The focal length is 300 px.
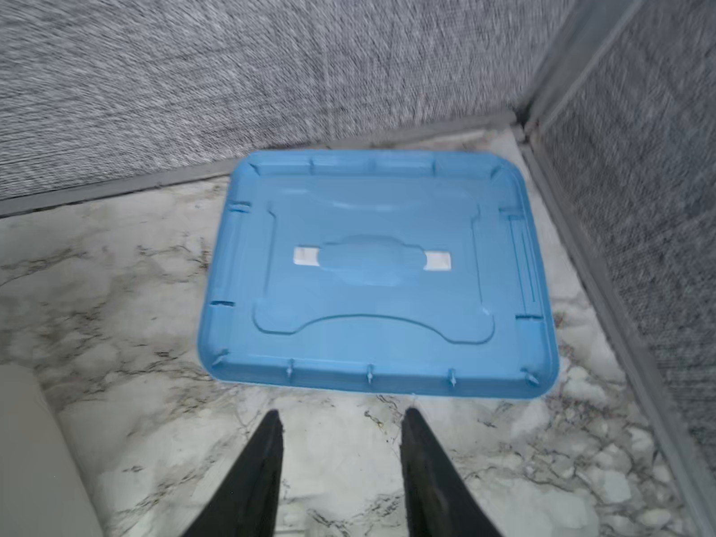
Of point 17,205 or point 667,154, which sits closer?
point 667,154

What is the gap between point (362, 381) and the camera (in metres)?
0.287

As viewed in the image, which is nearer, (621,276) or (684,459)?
(684,459)

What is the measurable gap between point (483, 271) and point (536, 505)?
0.188m

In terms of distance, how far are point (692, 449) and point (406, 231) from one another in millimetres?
317

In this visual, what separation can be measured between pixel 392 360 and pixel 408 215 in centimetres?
15.0

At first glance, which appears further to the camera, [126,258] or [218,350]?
[126,258]

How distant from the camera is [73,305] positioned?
30.5 centimetres

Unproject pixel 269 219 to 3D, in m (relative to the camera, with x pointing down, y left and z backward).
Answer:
(-0.052, 0.102, -0.335)

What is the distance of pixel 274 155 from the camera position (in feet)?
1.154

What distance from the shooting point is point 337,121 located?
0.382 m

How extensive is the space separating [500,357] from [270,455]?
0.269 meters

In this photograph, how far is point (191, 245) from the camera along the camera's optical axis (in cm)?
33.1

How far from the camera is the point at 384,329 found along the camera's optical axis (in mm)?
303

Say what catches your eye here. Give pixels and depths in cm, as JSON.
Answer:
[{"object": "blue lid", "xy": [378, 279], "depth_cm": 32.0}]

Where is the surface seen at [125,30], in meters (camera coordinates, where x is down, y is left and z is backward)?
(-0.201, 0.210, -0.248)

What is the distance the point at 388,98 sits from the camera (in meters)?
0.370

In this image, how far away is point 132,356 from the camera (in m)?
0.290
